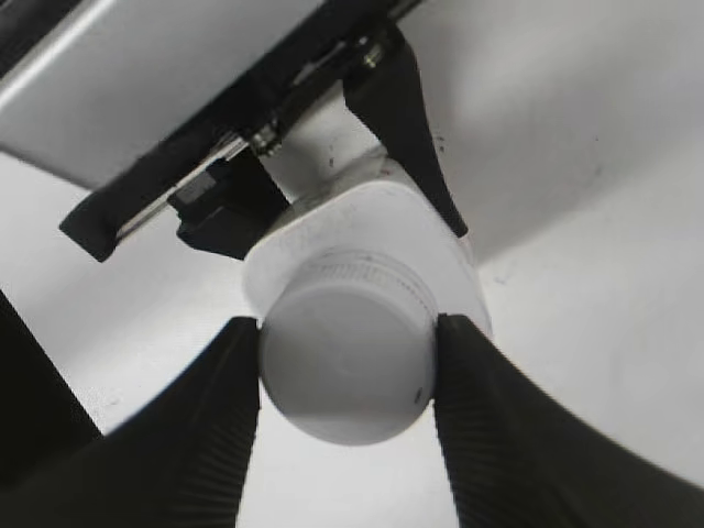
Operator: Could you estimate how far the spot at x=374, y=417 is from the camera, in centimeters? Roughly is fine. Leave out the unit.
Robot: 12
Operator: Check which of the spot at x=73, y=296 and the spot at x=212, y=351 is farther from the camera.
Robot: spot at x=73, y=296
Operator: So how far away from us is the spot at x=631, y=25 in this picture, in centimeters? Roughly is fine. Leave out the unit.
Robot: 20
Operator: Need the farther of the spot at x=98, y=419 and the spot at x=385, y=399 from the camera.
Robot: spot at x=98, y=419
